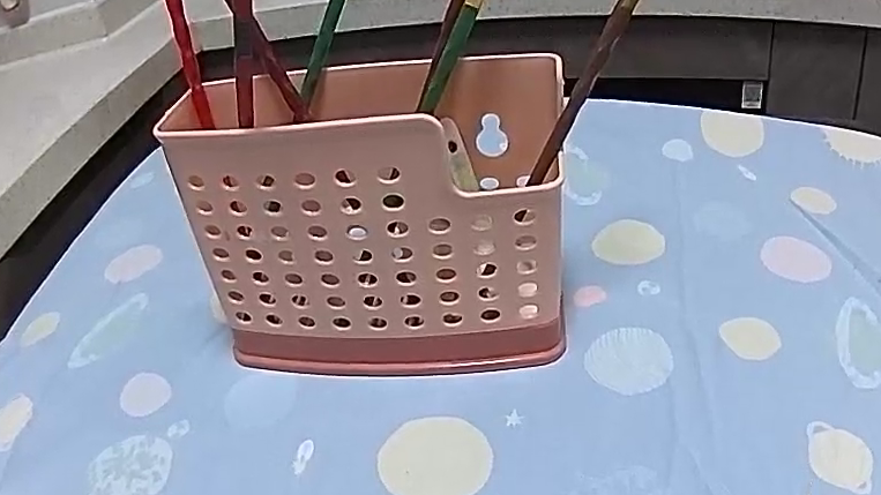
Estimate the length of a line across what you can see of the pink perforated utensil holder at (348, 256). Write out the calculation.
Actual size ≈ 15.9 cm
Edge pixels: (356, 65), (374, 373)
Size in pixels = √((374 − 356)² + (373 − 65)²) = 309 px
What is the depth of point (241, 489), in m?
0.323
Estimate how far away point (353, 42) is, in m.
0.772
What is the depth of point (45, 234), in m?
0.527
